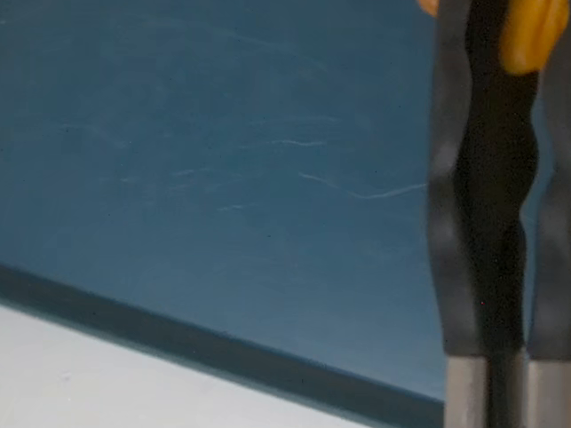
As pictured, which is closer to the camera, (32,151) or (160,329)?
(160,329)

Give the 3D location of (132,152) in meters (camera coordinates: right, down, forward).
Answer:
(-0.048, -0.019, 0.245)

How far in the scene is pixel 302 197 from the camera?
21.4 centimetres

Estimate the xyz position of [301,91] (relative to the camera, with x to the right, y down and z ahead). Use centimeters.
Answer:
(0.7, -3.9, 21.9)

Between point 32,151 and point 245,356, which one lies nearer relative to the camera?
point 245,356

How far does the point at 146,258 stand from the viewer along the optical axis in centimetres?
23.7

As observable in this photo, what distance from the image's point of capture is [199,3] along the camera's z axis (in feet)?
0.790

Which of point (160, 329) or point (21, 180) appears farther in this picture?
point (21, 180)

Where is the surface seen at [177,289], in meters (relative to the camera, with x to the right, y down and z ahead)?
(-0.034, 0.025, 0.230)

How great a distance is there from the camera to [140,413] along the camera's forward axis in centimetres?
23.5

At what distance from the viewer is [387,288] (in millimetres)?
197

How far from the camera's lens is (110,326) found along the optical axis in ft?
0.780

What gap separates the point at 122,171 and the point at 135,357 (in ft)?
0.200

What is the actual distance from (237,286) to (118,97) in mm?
78

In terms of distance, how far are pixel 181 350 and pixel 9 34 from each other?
12.8 centimetres

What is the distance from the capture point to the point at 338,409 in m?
0.197

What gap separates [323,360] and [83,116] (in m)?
0.120

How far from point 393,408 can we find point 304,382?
0.032m

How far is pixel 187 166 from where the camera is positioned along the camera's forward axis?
0.234m

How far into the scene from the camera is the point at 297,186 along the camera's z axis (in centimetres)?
21.5

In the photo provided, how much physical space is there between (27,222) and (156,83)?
6.6 cm
